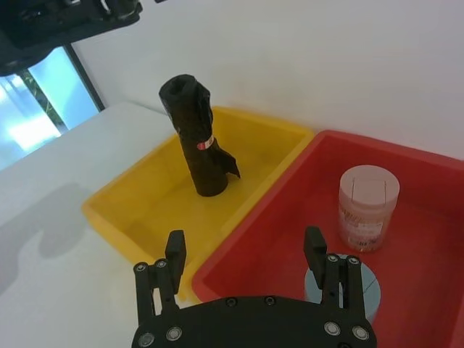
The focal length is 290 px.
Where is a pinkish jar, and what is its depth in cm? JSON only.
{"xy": [367, 206], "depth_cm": 24.2}
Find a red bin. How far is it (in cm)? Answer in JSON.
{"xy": [246, 250], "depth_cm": 27.3}
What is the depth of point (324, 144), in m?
0.34
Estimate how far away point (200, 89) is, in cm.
29.4
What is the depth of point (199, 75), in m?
0.46
